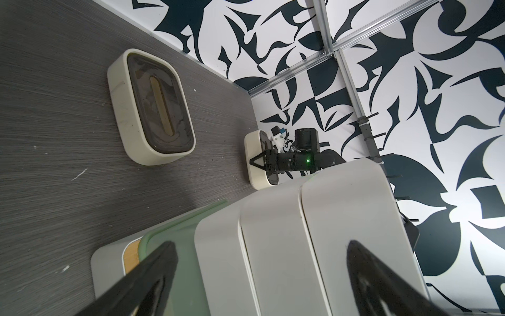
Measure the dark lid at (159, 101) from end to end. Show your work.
Physical size ~ 18.3 cm
Edge pixels: (148, 58), (173, 153)
Apparent size = sqrt((173 - 148)**2 + (153 - 58)**2) = 98 px
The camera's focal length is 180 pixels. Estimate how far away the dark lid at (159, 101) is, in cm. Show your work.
Distance from the camera = focal length * physical size / apparent size = 180 * 18.3 / 98 = 33.6 cm
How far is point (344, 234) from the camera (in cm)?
12.4
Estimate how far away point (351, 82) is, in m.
0.759
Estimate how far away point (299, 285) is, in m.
0.135
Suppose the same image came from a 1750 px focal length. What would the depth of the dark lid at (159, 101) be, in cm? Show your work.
Distance from the camera = focal length * physical size / apparent size = 1750 * 18.3 / 98 = 326.8 cm
